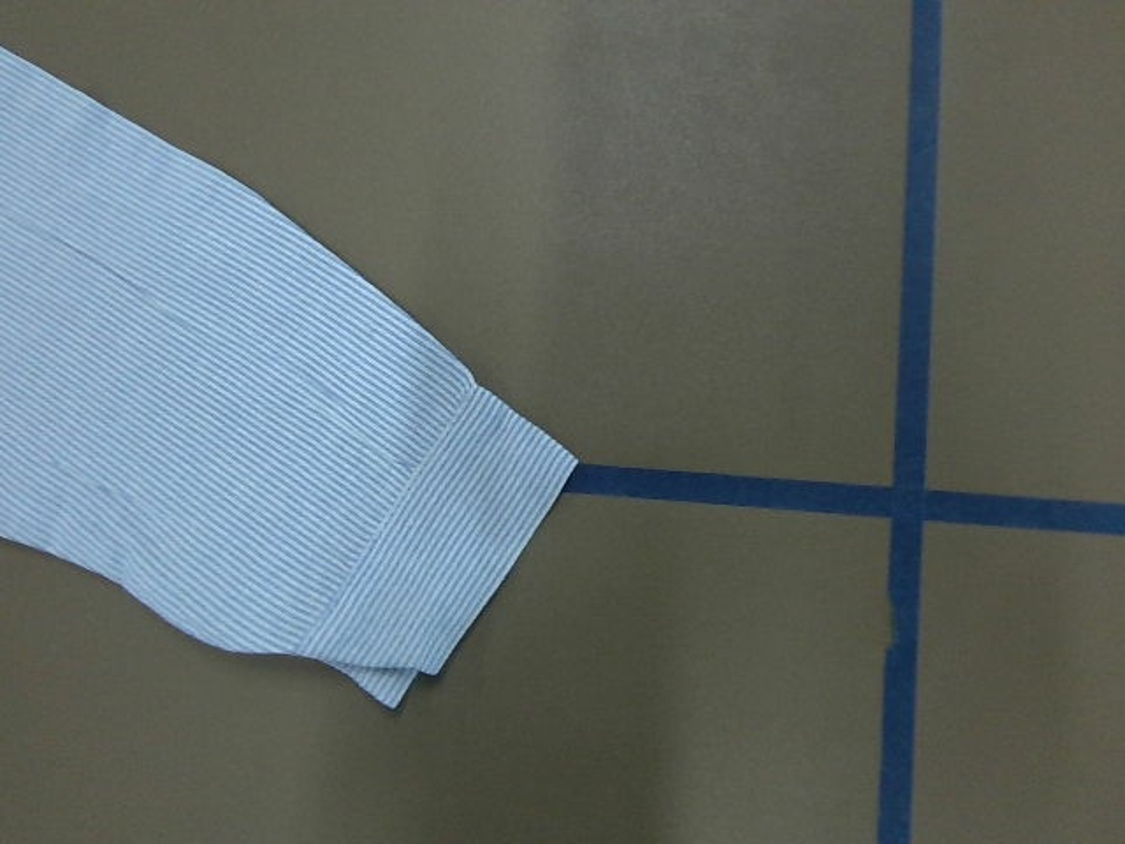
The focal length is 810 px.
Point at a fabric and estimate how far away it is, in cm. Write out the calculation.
Position in the image: (239, 438)
Edges: (106, 575), (302, 231)
Size in the image = sqrt((302 - 106)**2 + (575 - 231)**2) = 396 px
True size ~ 13.6 cm
Depth = focal length * true size / size in the image = 810 * 13.6 / 396 = 27.8 cm
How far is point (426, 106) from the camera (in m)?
0.288
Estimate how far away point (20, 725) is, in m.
0.279
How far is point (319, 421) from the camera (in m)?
0.280
